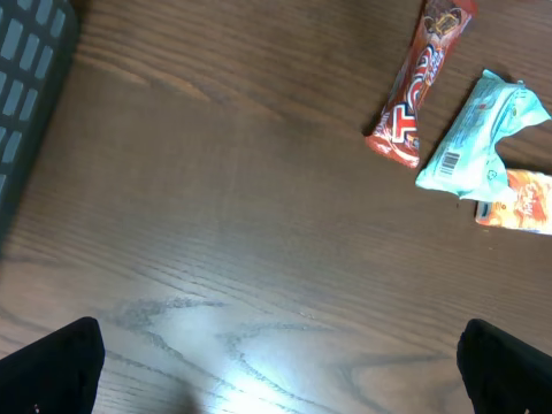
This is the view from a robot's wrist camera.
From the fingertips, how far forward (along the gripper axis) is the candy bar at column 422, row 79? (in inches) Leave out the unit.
11.2

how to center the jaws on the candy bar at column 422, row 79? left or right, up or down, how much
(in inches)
right by 5.1, up by 1.1

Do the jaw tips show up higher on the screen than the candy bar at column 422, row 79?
no

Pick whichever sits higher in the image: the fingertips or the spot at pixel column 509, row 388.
the fingertips

